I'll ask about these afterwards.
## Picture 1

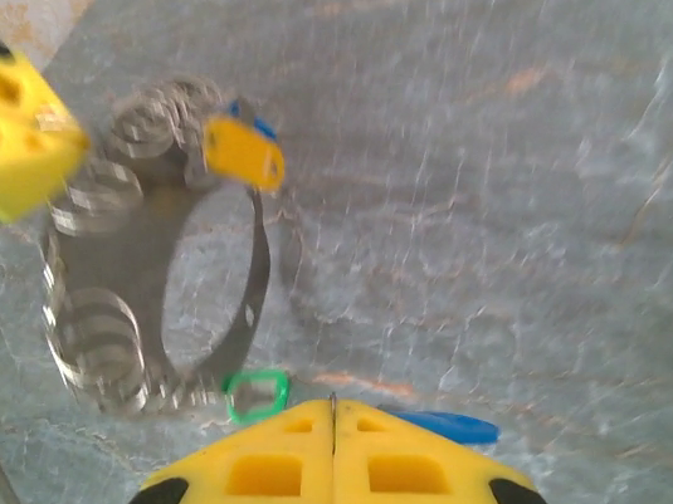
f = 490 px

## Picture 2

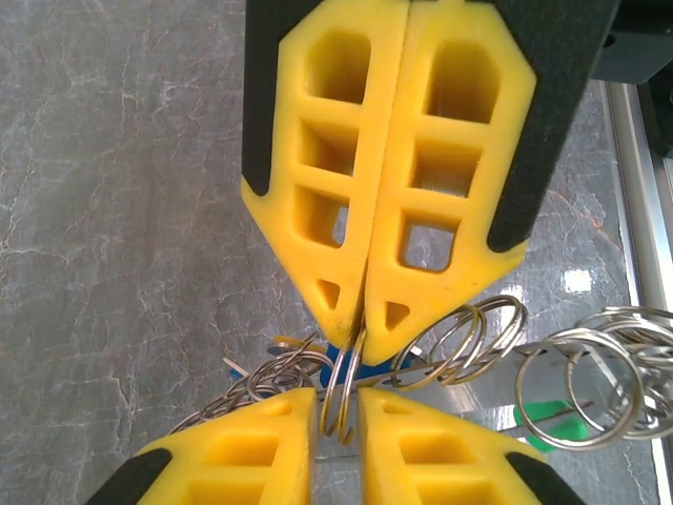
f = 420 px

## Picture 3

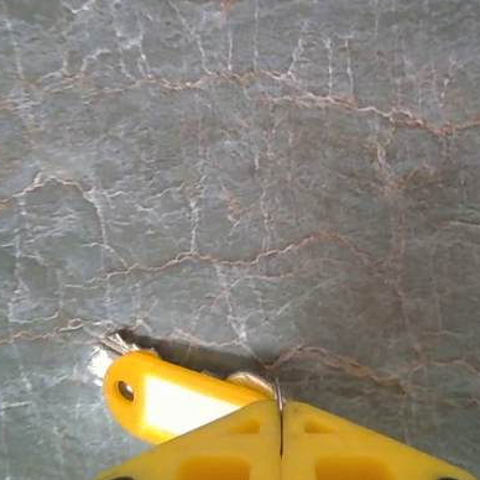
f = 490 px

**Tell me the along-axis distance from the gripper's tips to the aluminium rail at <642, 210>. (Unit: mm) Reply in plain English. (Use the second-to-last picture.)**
In the gripper's forward direction, the gap from the tips to the aluminium rail at <642, 210> measures 195 mm.

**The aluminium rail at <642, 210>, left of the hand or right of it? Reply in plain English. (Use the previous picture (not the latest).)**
With the gripper as reference, the aluminium rail at <642, 210> sits to the right.

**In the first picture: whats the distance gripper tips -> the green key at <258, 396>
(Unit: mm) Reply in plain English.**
From the end effector fingertips to the green key at <258, 396> it is 172 mm.

